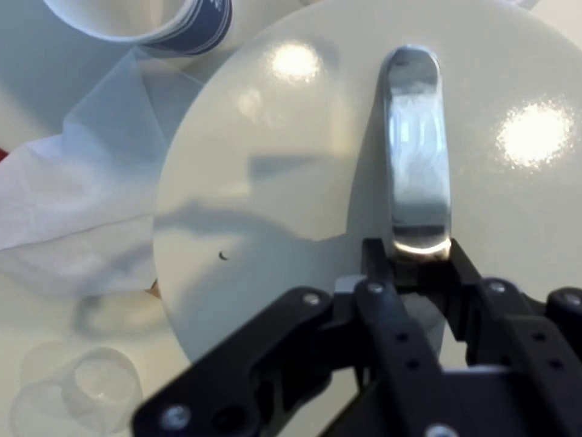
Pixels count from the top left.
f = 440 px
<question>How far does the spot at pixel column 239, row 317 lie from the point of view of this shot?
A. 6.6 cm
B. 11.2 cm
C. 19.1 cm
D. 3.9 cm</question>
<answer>C.</answer>
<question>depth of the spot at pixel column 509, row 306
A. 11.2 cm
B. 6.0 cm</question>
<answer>A.</answer>
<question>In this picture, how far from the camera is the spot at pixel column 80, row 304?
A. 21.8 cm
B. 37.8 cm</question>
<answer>B.</answer>
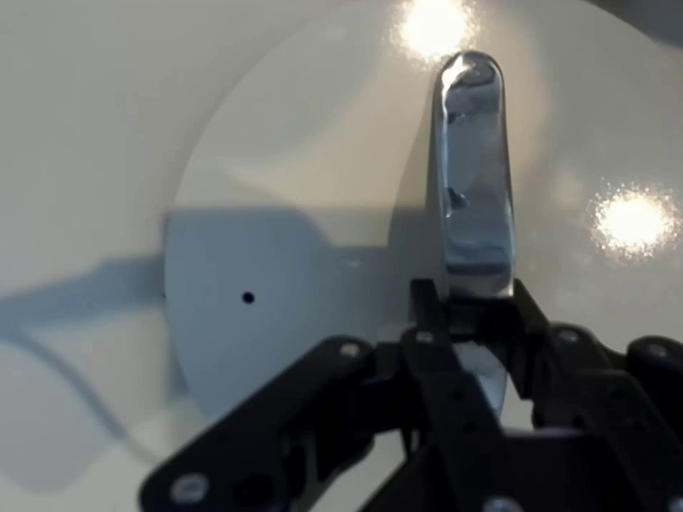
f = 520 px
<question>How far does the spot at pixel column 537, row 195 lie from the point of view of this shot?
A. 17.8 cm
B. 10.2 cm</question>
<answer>A.</answer>
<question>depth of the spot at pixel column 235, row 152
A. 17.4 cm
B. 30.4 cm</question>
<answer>A.</answer>
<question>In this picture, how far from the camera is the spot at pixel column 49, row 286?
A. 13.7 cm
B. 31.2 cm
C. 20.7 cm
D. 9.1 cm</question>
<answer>C.</answer>
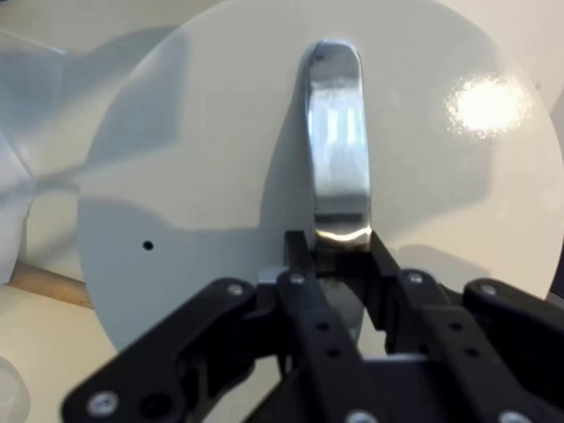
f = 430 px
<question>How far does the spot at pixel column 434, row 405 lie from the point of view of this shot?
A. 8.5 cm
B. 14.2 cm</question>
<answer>A.</answer>
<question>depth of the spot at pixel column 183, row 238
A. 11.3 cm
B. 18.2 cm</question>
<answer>B.</answer>
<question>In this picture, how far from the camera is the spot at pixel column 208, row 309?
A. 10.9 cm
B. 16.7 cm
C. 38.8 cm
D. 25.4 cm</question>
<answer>A.</answer>
